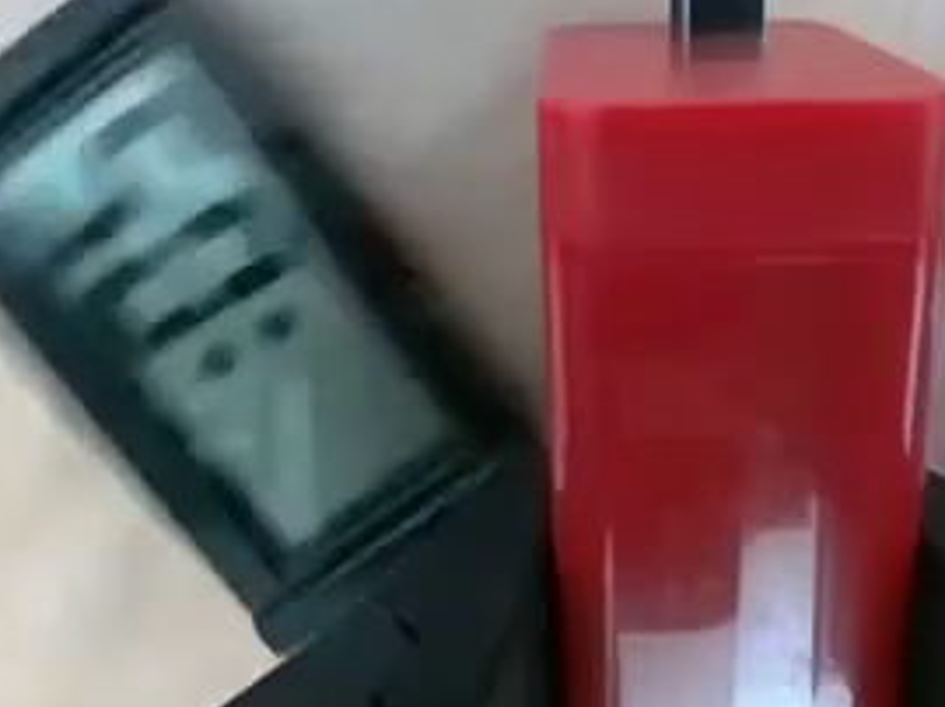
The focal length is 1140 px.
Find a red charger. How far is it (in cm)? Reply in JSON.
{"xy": [733, 351], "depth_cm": 7.4}
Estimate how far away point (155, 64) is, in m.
0.105
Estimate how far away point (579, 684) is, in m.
0.084
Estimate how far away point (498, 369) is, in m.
0.125
